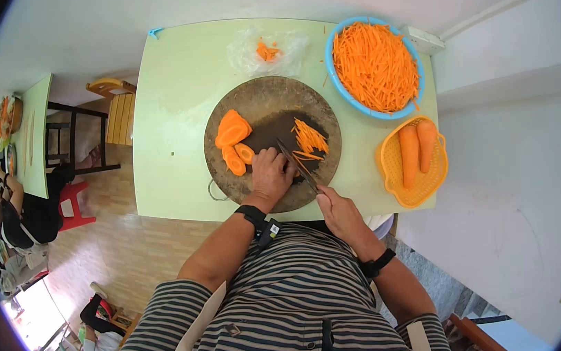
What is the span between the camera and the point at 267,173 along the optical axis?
0.451 metres

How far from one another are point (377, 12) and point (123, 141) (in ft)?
4.179

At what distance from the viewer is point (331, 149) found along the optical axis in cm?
51.0

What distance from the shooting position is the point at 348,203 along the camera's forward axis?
0.408 m

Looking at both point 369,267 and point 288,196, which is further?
point 288,196

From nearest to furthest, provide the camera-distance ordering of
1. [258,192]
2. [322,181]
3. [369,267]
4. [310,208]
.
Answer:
[369,267] < [258,192] < [322,181] < [310,208]

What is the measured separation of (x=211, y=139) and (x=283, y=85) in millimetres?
219

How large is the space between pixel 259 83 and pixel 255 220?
0.317 m

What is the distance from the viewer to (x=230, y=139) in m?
0.478

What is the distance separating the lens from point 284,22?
1.525 ft

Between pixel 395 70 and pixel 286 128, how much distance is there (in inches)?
11.76

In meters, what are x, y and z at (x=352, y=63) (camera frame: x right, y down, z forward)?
(0.161, -0.252, 0.415)

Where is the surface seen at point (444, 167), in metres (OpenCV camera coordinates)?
(0.474, -0.013, 0.482)

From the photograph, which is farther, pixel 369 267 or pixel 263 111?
pixel 263 111

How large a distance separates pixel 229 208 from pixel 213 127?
0.204m

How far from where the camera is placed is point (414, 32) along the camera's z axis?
0.430 metres

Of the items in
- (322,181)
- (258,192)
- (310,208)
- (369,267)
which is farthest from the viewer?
(310,208)

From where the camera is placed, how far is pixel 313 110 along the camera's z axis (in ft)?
1.636

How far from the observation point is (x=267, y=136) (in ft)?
1.633

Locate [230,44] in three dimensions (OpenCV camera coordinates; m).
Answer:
(-0.131, -0.324, 0.451)

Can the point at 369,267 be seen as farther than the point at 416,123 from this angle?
No

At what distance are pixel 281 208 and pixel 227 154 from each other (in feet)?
0.591

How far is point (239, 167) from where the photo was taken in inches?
19.32
